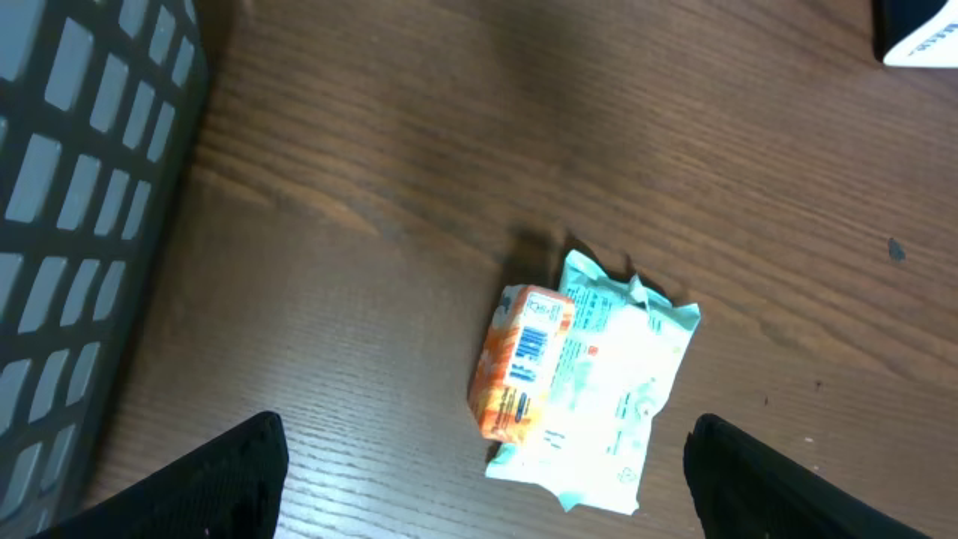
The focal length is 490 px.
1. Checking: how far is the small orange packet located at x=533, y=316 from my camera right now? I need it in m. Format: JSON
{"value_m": 0.231}
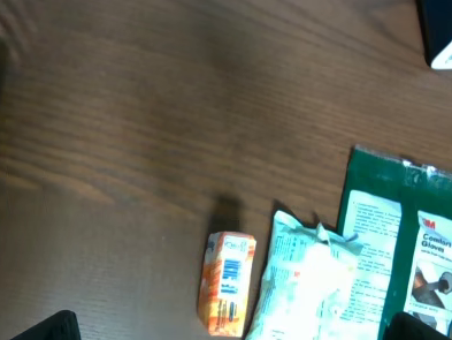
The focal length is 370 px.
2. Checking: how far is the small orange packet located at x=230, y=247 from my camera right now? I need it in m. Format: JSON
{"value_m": 0.275}
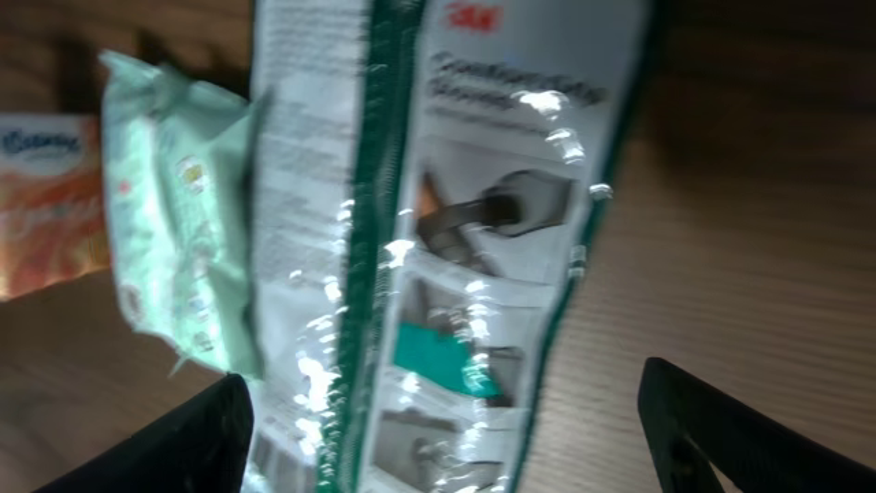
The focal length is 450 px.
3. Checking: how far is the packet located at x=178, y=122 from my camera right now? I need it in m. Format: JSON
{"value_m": 0.157}
